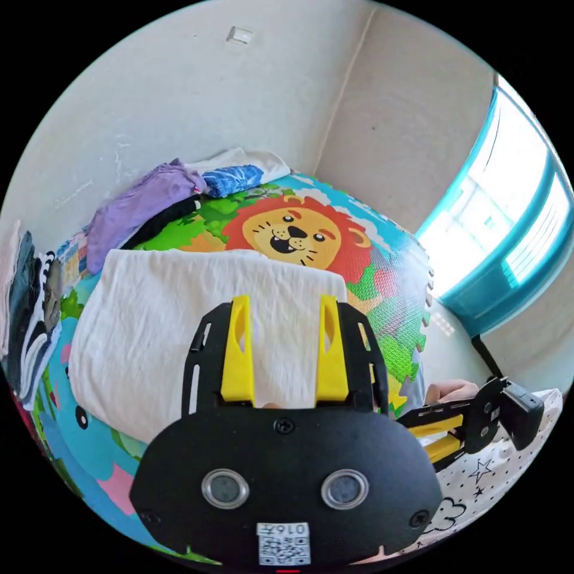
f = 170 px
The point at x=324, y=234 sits 53.8 centimeters from the camera.
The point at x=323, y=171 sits 162.7 centimeters from the camera.
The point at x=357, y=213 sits 69.3 centimeters from the camera.
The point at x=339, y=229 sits 58.0 centimeters from the camera.
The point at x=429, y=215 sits 132.7 centimeters from the camera.
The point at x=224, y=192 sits 54.2 centimeters from the camera.
